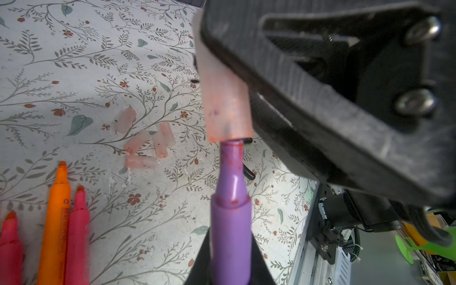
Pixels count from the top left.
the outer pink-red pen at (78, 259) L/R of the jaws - left
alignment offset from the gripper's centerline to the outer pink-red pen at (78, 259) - 12.9cm left; 5.9cm down
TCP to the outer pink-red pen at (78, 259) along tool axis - 1.8cm
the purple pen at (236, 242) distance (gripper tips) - 5.3cm
